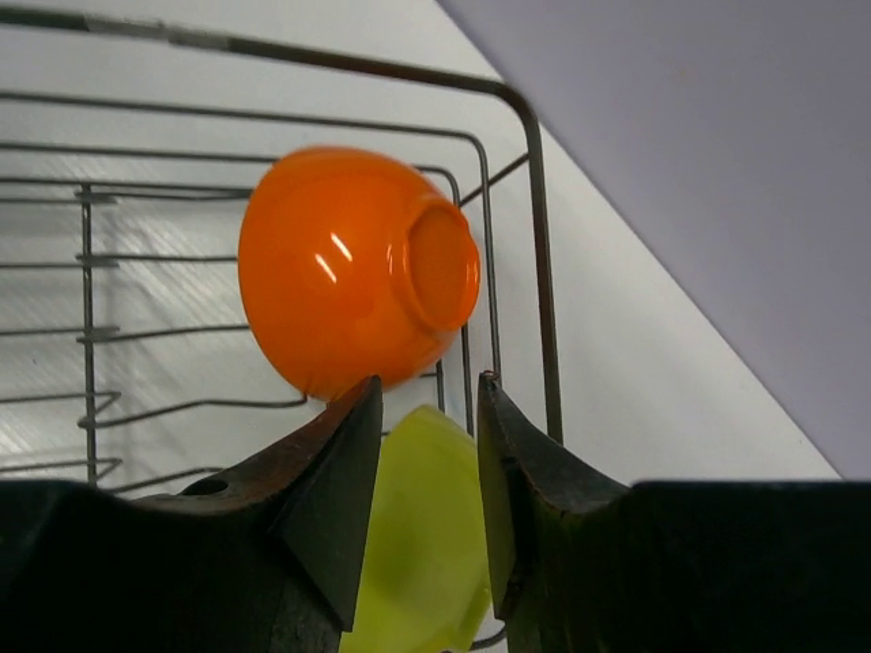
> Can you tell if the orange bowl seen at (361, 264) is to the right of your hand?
No.
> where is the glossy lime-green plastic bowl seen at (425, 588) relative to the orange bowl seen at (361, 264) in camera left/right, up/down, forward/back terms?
Right: 2.4 cm, then down: 11.4 cm, then back: 1.4 cm.
